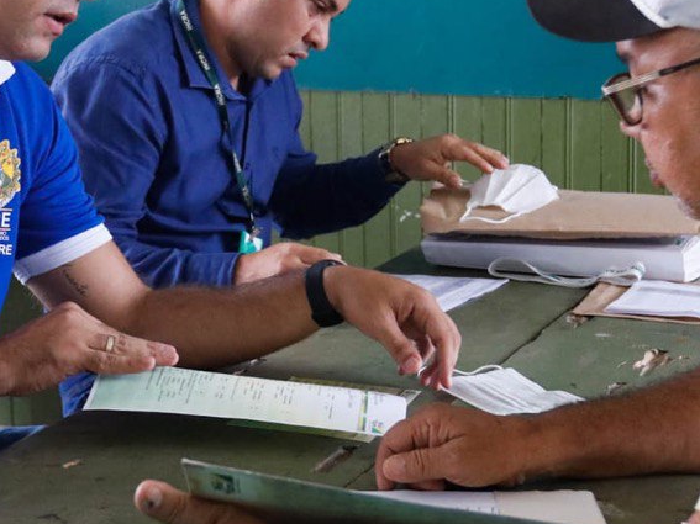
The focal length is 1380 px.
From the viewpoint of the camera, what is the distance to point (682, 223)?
9.11ft

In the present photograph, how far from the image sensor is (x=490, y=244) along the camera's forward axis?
282 cm

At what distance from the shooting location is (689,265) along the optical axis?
268 cm

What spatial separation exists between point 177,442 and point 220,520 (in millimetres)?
524

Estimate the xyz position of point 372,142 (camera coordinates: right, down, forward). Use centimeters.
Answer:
(7, -39, 450)

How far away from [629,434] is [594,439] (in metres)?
0.04

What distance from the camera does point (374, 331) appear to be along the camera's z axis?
1.98 meters

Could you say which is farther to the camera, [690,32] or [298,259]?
[298,259]

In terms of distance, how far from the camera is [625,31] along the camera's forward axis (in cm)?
134

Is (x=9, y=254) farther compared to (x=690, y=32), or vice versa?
(x=9, y=254)

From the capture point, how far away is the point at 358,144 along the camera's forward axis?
453cm

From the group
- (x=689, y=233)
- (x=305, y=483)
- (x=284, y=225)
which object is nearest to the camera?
(x=305, y=483)

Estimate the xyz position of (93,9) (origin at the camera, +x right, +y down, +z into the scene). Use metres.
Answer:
(-0.91, -0.89, 4.87)

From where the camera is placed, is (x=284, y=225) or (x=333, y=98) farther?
(x=333, y=98)

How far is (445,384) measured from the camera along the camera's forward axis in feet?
6.16

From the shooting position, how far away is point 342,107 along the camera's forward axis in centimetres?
453

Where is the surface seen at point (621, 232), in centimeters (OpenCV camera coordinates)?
(55, -6, 275)

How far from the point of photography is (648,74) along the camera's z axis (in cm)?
127

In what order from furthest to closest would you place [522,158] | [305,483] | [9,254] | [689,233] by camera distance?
[522,158]
[689,233]
[9,254]
[305,483]

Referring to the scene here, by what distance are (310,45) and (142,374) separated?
4.42 ft

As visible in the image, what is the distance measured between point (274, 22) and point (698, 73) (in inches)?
67.5

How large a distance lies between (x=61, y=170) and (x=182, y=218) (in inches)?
26.6

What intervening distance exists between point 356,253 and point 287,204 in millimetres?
1487
